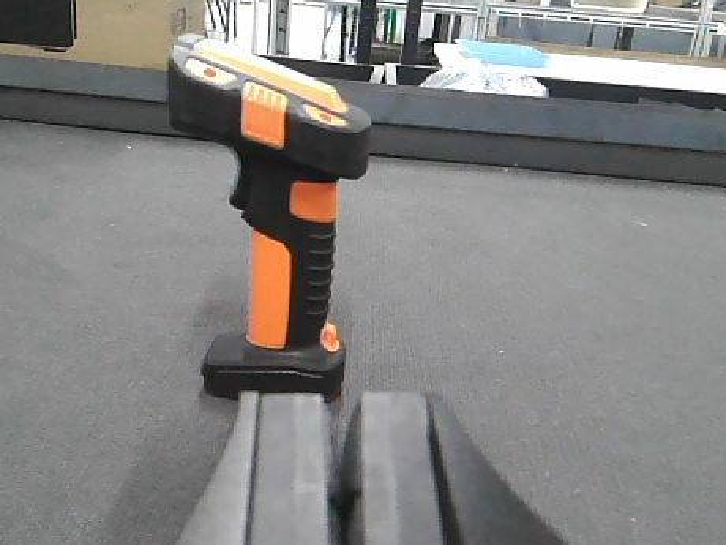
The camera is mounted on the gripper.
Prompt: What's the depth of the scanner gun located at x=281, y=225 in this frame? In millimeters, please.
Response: Roughly 397mm from the viewpoint.

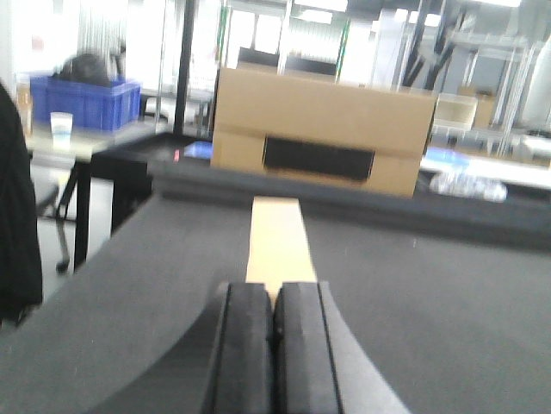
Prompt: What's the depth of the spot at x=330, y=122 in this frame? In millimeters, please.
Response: Roughly 920mm from the viewpoint.

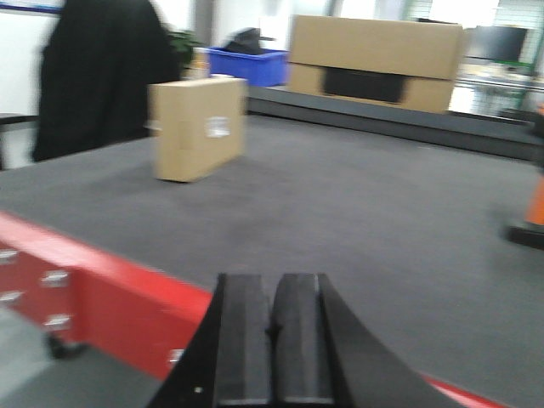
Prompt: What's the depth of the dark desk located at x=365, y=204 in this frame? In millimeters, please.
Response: Roughly 654mm from the viewpoint.

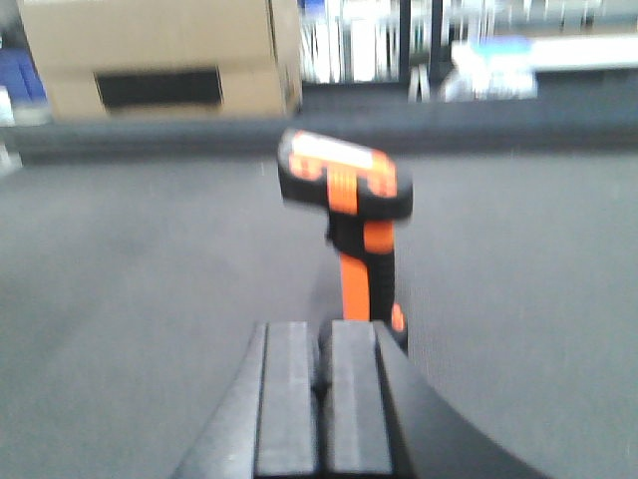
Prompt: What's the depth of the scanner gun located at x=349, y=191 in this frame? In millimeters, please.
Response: Roughly 351mm from the viewpoint.

